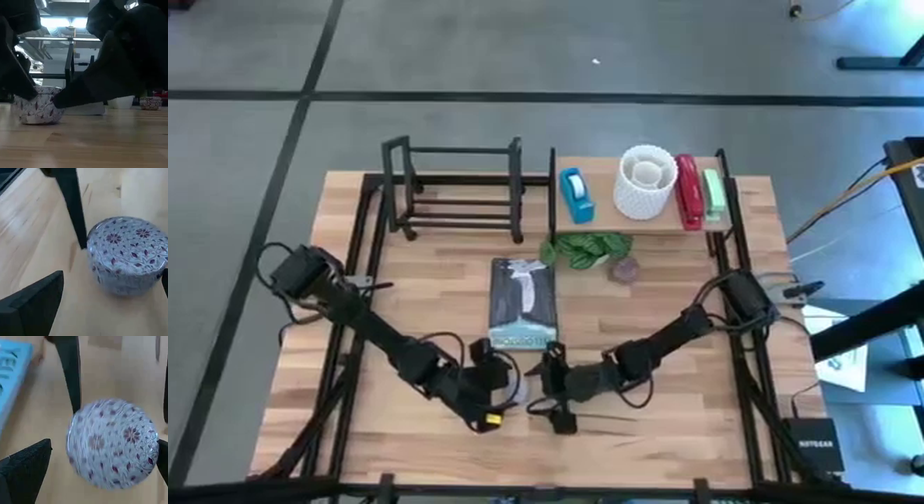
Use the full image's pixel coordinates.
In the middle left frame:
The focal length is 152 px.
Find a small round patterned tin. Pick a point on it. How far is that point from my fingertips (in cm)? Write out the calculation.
Where the fingertips would meet: pixel (114, 276), depth ~ 10.9 cm
Small round patterned tin: pixel (128, 252), depth ~ 9.9 cm
Forward = object depth - fingertip depth = 9.9 - 10.9 = -1.0 cm
Right of the fingertips ~ 0.8 cm
Down from the fingertips ~ -1.8 cm
Distance = sqrt(forward**2 + right**2 + down**2) = sqrt((-1.0)**2 + 0.8**2 + (-1.8)**2) = 2.2 cm
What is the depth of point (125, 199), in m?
0.211
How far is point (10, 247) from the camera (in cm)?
15.9
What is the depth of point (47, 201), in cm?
21.2
